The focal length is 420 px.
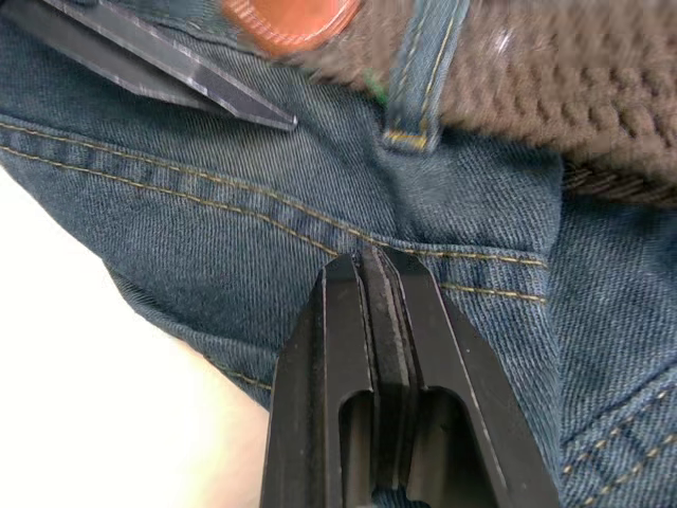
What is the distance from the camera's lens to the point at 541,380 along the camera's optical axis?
3.18 inches

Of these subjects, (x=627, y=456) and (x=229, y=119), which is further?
(x=229, y=119)

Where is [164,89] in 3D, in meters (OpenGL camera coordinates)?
(-0.042, 0.039, -0.103)

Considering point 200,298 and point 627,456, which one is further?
point 200,298

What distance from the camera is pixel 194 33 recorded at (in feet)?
0.393

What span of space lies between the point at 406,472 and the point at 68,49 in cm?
12.5

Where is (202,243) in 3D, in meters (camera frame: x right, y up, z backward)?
(-0.035, 0.001, -0.110)

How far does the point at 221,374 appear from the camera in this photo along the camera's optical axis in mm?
102

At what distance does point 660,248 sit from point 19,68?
181 mm

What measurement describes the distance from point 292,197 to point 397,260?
0.038 metres

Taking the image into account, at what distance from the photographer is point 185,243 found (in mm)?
111

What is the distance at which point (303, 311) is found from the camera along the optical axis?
71mm

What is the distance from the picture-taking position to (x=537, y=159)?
91 millimetres

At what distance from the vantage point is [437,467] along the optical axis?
2.42 inches

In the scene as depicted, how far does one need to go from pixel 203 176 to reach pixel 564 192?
91 millimetres

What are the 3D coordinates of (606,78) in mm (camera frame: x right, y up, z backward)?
(54, 33, -81)

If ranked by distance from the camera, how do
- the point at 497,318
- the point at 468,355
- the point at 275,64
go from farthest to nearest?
the point at 275,64 → the point at 497,318 → the point at 468,355

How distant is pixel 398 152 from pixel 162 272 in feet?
0.226

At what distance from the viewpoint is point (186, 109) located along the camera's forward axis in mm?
118

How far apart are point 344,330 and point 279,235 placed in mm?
48

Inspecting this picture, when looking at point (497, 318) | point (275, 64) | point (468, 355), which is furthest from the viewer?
point (275, 64)

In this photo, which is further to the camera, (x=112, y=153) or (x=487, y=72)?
(x=112, y=153)

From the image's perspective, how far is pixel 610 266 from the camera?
9.2 cm
